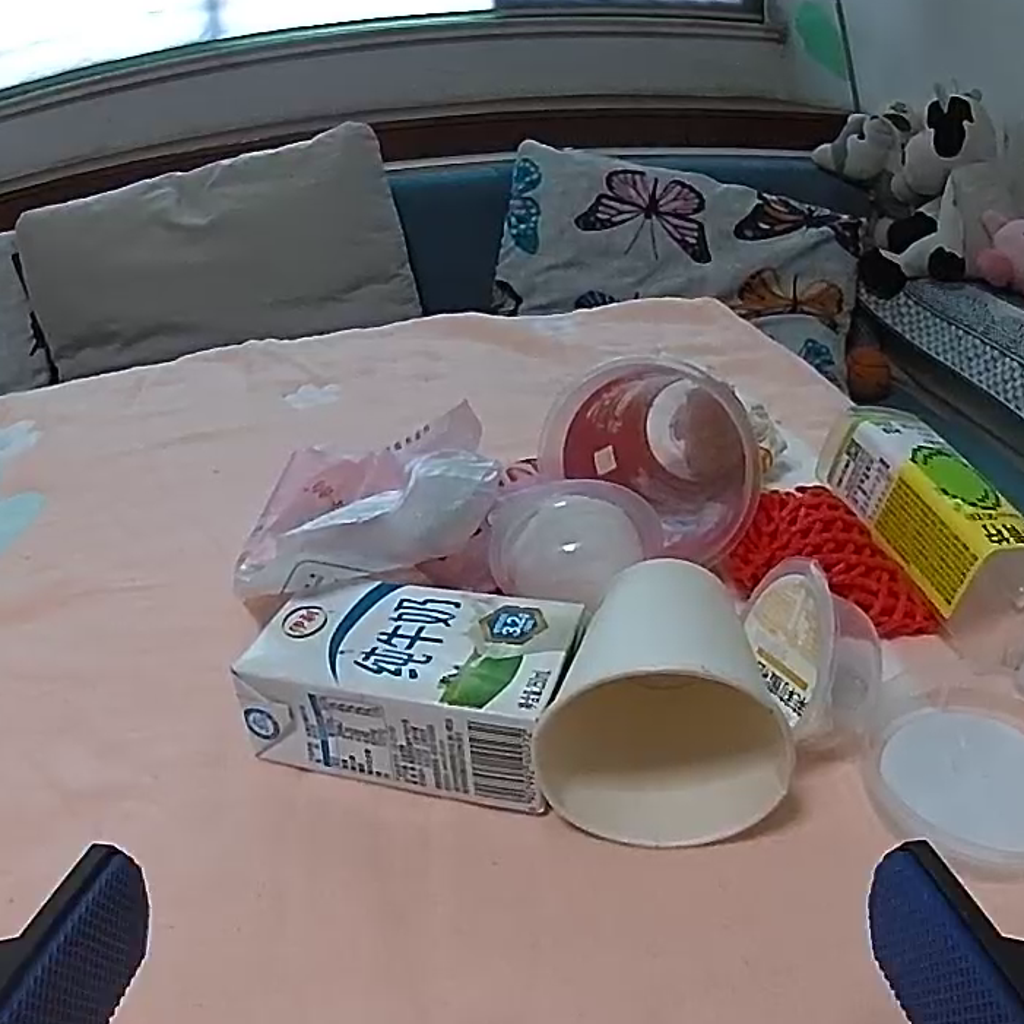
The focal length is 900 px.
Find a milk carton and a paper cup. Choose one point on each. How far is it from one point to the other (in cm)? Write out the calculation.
Milk carton: pixel (425, 690), depth: about 27.3 cm
Paper cup: pixel (660, 742), depth: about 26.6 cm
Difference across the image: about 7.3 cm
Depth difference = 27.3 - 26.6 = 0.7 cm
Distance = sqrt(difference across the image^2 + depth difference^2) = sqrt(7.3^2 + 0.7^2) = 7.3 cm
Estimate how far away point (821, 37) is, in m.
1.492
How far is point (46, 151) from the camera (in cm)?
174.6
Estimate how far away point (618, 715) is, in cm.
26.0
